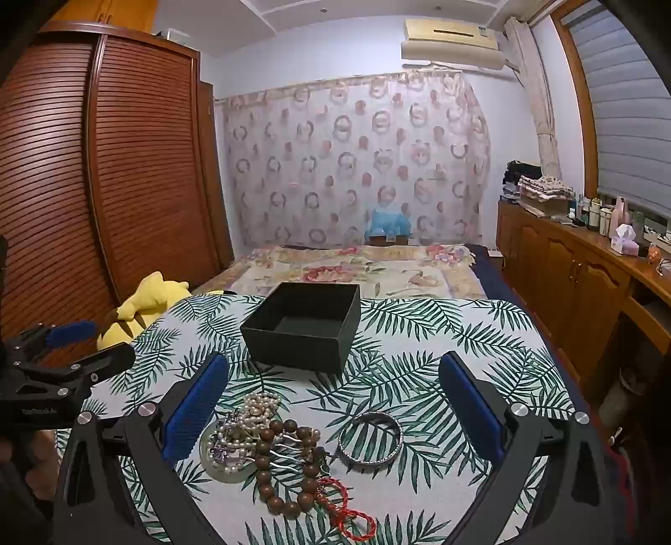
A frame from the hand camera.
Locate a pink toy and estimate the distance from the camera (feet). There isn't a pink toy in this view.
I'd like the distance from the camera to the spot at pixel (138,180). Approx. 2.7 ft.
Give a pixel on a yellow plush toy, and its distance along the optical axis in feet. (142,308), 2.1 ft
